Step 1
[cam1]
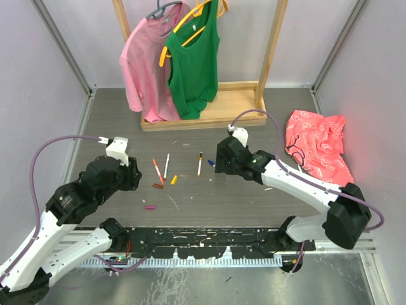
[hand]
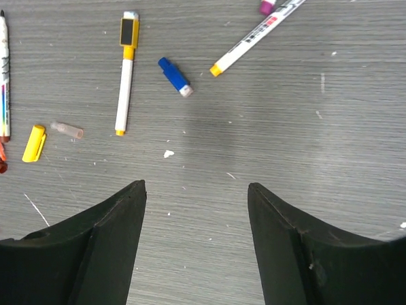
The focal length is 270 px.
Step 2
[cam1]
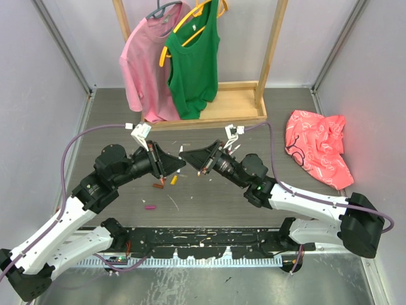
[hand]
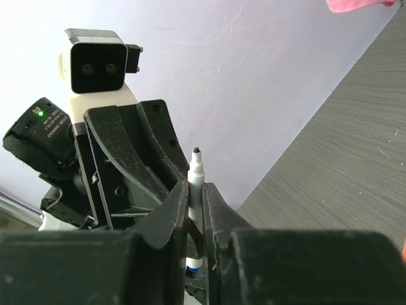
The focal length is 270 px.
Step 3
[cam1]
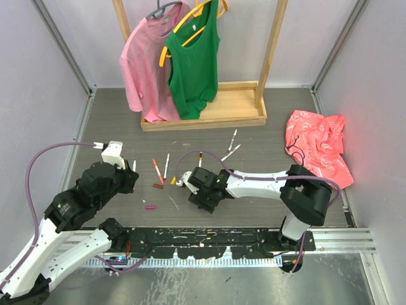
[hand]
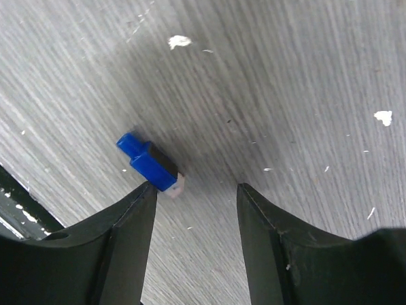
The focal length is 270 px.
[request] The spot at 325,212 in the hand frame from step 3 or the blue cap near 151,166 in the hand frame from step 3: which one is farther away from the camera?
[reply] spot at 325,212 in the hand frame from step 3
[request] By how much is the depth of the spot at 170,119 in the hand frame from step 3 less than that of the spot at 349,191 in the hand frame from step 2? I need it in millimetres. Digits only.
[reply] 327
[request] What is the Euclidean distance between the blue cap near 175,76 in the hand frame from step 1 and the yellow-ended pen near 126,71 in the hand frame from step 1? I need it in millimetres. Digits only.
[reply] 50
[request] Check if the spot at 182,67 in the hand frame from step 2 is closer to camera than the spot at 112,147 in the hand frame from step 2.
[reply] No.
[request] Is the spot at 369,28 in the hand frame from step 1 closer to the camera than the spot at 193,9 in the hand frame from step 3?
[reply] No.
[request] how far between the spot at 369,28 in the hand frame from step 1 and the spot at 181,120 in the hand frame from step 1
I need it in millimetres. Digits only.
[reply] 175
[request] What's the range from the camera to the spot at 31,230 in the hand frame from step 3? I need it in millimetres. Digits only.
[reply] 166
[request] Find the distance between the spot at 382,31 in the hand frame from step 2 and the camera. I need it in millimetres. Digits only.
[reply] 647
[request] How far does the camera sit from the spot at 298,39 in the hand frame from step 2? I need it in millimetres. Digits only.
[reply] 685
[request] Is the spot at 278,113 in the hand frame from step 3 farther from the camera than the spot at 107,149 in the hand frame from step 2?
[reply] No.
